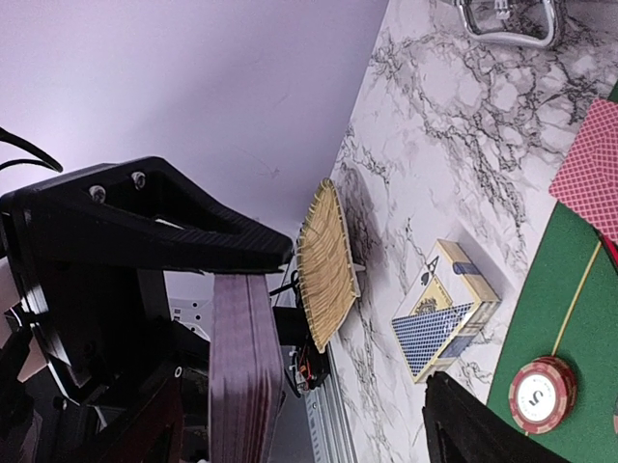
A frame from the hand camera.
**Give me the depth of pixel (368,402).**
31.3 cm

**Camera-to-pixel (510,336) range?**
16.7 cm

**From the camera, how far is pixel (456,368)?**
20.8 cm

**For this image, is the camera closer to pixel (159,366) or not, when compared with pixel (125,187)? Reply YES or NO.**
NO

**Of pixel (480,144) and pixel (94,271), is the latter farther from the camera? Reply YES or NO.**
NO

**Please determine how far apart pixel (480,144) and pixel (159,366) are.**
25.0 cm

